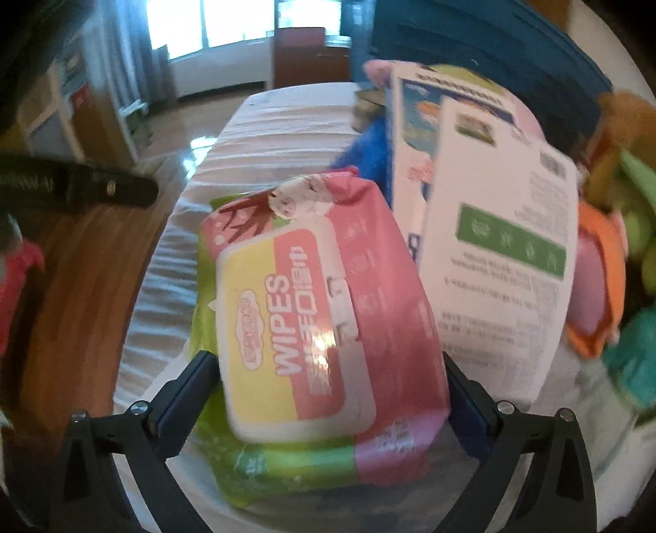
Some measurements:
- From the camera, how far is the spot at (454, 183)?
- Around 100 mm
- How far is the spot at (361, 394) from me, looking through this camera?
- Around 79 mm
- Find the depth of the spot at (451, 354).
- Around 100 mm
